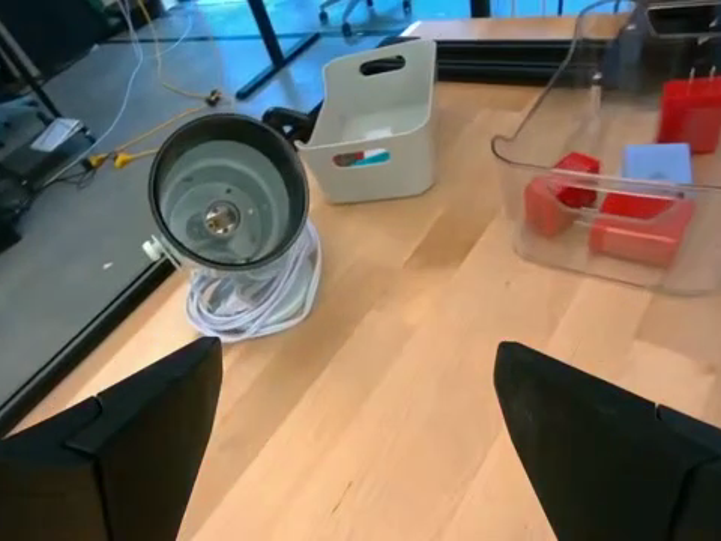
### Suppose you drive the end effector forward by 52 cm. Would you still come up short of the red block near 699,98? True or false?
false

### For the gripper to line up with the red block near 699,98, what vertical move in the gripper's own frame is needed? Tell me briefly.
That's 5.7 cm up, gripper frame.

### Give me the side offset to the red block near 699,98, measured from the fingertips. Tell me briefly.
About 30.6 cm to the right, I think.

